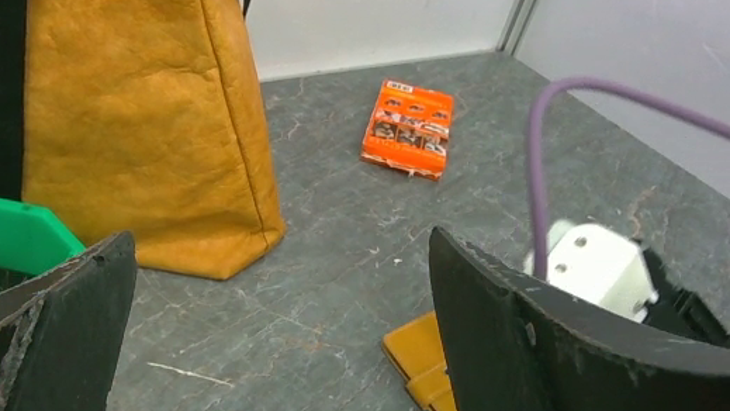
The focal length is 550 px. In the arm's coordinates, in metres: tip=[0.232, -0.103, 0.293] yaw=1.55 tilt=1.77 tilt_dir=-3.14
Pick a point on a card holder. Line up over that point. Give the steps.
Card holder: at (421, 363)
Where the gripper would land: below the image
Gap right in the image ≈ 0.143 m
Gap up in the image ≈ 0.147 m
Image right, in the arm's axes = (cos(yaw), sin(yaw)) = (cos(1.55), sin(1.55)) = (0.021, 1.000)
Image up, in the arm's axes = (-sin(yaw), cos(yaw)) = (-1.000, 0.021)
Move = gap right × image right + gap up × image up = 0.143 × (0.021, 1.000) + 0.147 × (-1.000, 0.021) = (-0.144, 0.146) m
Target = tip + move = (0.232, -0.103) + (-0.144, 0.146) = (0.088, 0.043) m
Distance to move = √((-0.144)² + 0.146²) = 0.205 m
Lined up already (within 0.02 m)? 0.205 ≥ 0.02, so no
